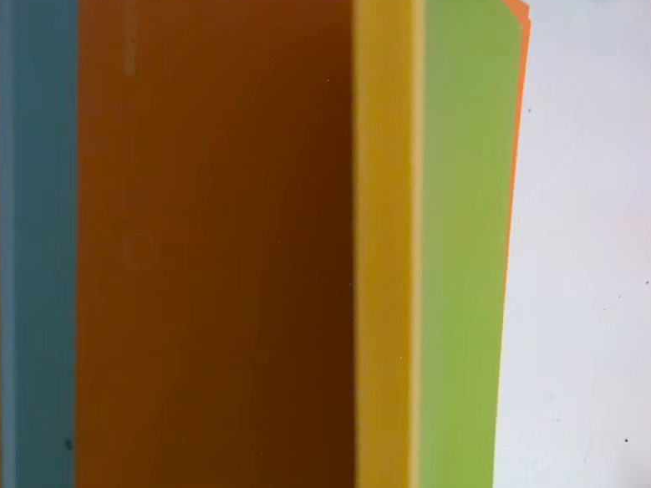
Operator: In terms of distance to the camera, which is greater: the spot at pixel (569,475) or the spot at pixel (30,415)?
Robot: spot at pixel (569,475)
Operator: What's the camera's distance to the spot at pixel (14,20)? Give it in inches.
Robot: 3.7
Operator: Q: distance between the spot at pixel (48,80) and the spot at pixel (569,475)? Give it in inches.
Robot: 11.1
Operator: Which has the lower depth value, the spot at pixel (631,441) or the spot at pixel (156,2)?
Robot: spot at pixel (156,2)
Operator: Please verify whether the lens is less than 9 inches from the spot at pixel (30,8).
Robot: Yes
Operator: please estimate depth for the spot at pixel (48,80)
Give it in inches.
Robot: 3.8
